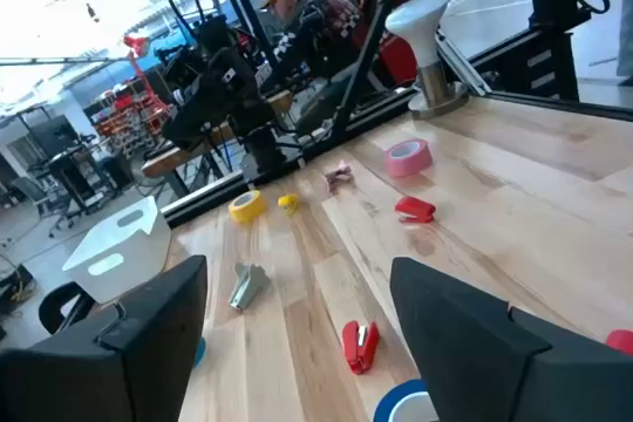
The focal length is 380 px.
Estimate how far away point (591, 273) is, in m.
0.262
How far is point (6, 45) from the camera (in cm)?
416.3
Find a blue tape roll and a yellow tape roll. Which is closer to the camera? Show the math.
Blue tape roll: pixel (412, 388), depth ≈ 22.8 cm
Yellow tape roll: pixel (247, 205), depth ≈ 63.3 cm
Depths: 22.8 < 63.3
Closer to the camera: blue tape roll
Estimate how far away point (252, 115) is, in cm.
68.8
